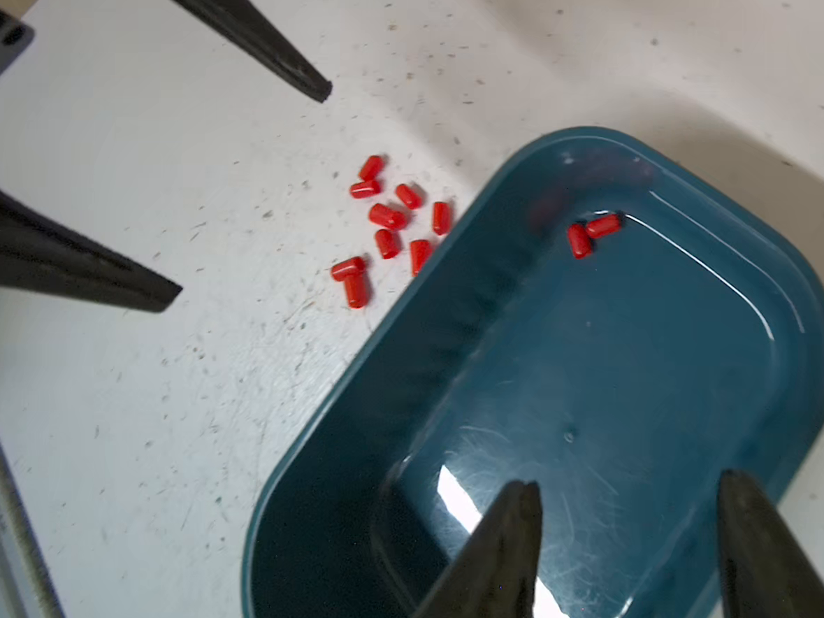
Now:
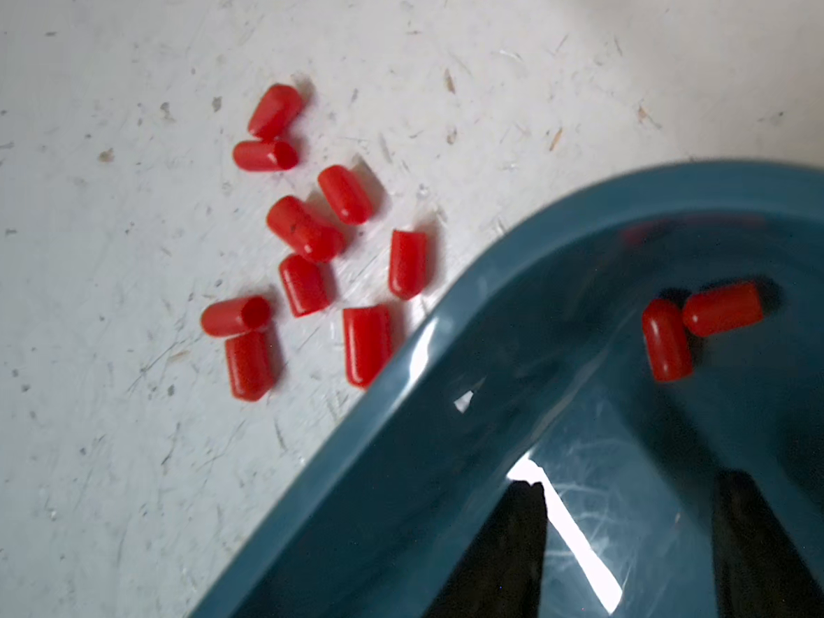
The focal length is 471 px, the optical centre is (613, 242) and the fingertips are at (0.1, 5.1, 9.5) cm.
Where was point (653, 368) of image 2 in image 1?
[573, 253]
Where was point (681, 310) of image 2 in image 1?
[584, 227]
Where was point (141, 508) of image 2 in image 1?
[280, 401]
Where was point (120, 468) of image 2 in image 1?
[266, 382]
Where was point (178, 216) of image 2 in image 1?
[311, 233]
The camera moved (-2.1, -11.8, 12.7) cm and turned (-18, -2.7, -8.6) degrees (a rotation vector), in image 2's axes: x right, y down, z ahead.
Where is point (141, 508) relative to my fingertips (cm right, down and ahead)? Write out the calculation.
Match in image 1: (280, 401)
Lens distortion: small
Without the rotation = (280, 401) rotated by (18, 2.7, 8.6) degrees = (316, 200)
Parallax in y = 200 - 508 = -308 px
Pixels from centre = 200 - 242 = -42 px
Depth = (focal length · move down - pixels from centre · move ahead) / parallax = (471 · (-11.8) - (-42) · 12.7) / (-308) = (-5557.8 - (-533.4)) / (-308) = -5024.4 / (-308) = 16.3 cm
Right of the camera ≈ -16.4 cm
Down from the camera ≈ 8.6 cm
Offset = (right, down, depth) - fingertips = (-16.4, 8.6, 16.3) - (0.1, 5.1, 9.5) = (-16.5, 3.5, 6.8) cm
If I closed now, would that point be between the fingertips? no
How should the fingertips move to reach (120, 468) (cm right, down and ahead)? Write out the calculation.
Match in image 1: (266, 382)
Lens distortion: small
Without the rotation = (266, 382) rotated by (18, 2.7, 8.6) degrees = (302, 180)
Parallax in y = 180 - 468 = -288 px
Pixels from centre = 180 - 242 = -62 px
Depth = (focal length · move down - pixels from centre · move ahead) / parallax = (471 · (-11.8) - (-62) · 12.7) / (-288) = (-5557.8 - (-787.4)) / (-288) = -4770.4 / (-288) = 16.6 cm
Right of the camera ≈ -17.4 cm
Down from the camera ≈ 7.4 cm
Offset = (right, down, depth) - fingertips = (-17.4, 7.4, 16.6) - (0.1, 5.1, 9.5) = (-17.5, 2.3, 7.1) cm
If I closed now, would that point be between the fingertips? no
